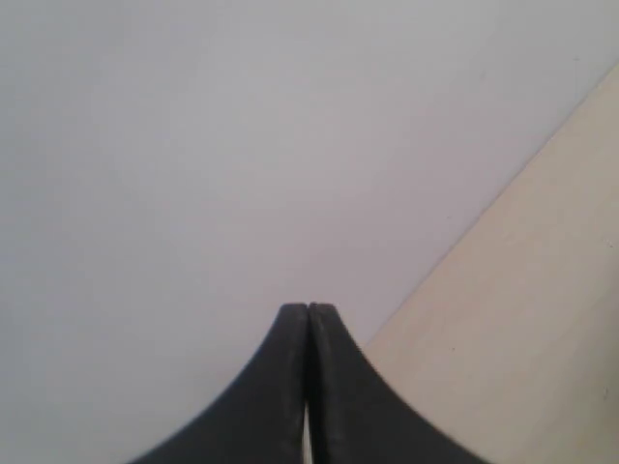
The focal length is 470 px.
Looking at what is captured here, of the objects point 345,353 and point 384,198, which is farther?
point 384,198

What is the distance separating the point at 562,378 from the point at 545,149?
34.4 cm

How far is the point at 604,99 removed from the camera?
0.575 m

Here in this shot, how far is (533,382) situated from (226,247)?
1.370 ft

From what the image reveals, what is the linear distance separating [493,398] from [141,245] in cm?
48.1

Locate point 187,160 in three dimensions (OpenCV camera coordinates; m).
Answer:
(-0.159, -0.066, 0.630)

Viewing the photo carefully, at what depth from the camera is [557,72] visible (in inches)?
23.85

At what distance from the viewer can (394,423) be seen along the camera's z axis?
0.225 ft

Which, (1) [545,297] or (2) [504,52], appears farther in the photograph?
(2) [504,52]

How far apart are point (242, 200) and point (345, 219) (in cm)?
14.6

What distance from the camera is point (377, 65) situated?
1.956ft

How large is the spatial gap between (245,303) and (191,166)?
217 millimetres

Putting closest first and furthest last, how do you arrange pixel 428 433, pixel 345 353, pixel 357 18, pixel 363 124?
1. pixel 428 433
2. pixel 345 353
3. pixel 357 18
4. pixel 363 124

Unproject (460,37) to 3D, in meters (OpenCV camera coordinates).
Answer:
(0.188, -0.213, 0.590)

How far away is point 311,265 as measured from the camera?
0.692 metres

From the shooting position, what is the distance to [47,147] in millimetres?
621

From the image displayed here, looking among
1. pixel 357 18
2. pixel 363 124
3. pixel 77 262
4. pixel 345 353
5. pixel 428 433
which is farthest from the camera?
pixel 77 262

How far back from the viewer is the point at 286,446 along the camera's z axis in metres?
0.062

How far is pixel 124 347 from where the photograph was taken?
0.720 m

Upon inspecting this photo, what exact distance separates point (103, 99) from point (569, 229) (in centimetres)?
55.4

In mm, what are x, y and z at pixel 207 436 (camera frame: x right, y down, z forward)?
(-13, 30, 64)

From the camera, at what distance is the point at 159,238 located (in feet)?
2.190

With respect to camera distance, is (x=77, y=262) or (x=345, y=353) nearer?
(x=345, y=353)
